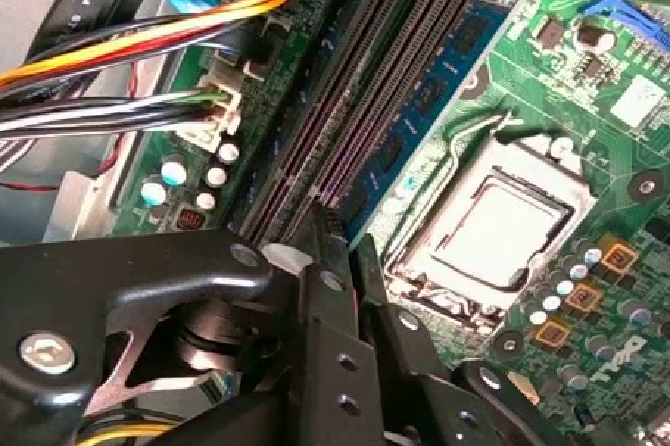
Q: Along its longest axis, how long is the processor socket in inches? Number only.
A: 2.8
